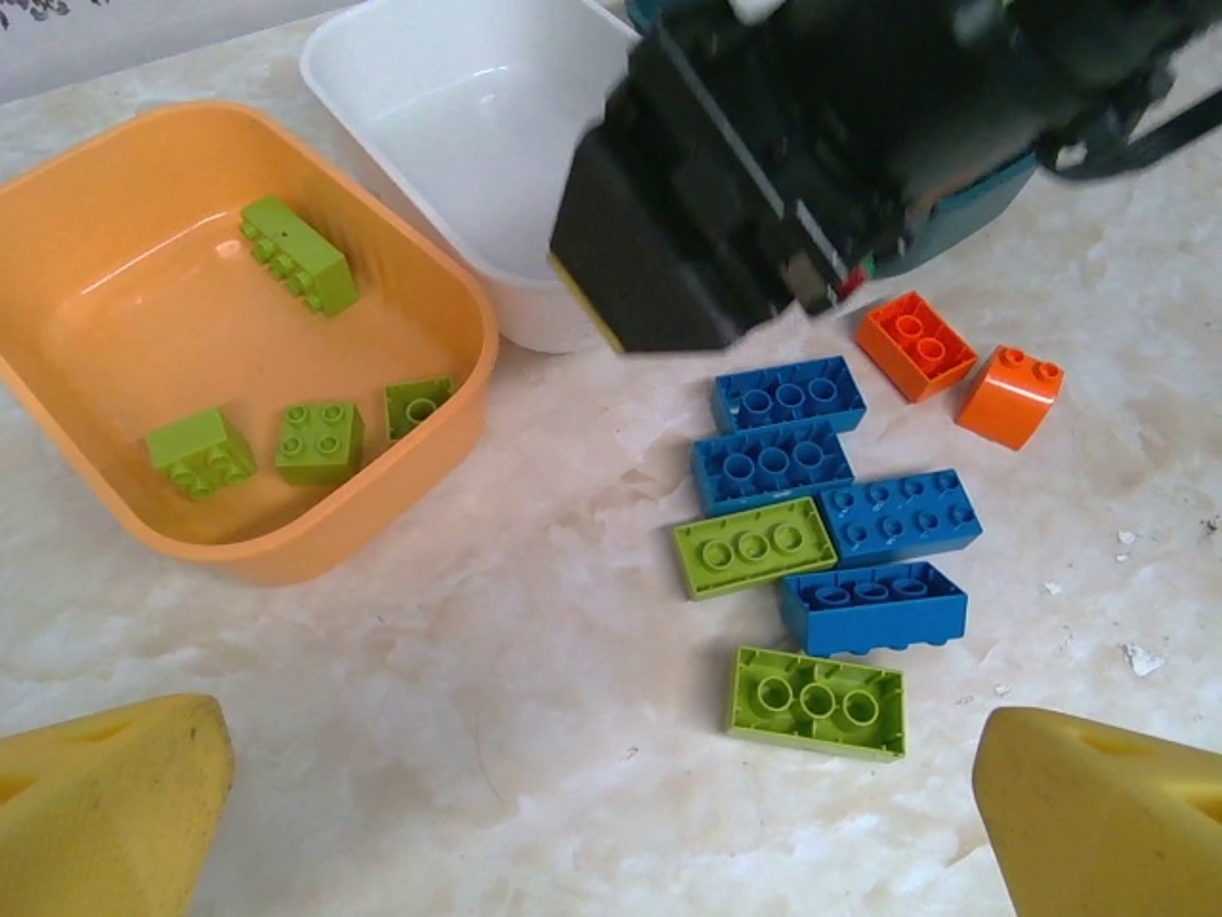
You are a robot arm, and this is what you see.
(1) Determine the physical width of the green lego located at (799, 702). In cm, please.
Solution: ~3.5 centimetres
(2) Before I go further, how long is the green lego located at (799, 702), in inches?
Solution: ~2.5 inches
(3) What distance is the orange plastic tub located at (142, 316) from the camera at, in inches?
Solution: ~15.1 inches
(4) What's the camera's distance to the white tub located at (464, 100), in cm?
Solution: ~46.3 centimetres
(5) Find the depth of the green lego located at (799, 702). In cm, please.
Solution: ~28.1 centimetres
